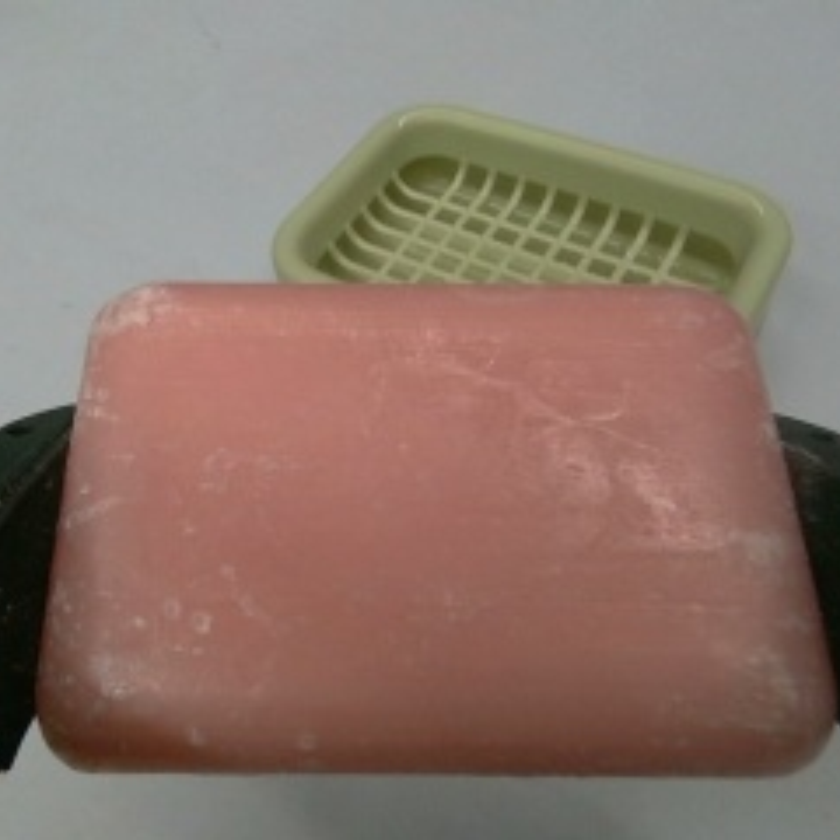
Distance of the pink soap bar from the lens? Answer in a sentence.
It's about 71 millimeters away.
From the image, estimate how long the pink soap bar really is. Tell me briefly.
Around 71 millimeters, longest side.
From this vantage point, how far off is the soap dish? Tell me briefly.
Around 238 millimeters.
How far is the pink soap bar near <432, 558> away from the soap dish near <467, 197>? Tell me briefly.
Somewhere around 188 millimeters.
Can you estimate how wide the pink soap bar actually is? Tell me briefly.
roughly 48 millimeters
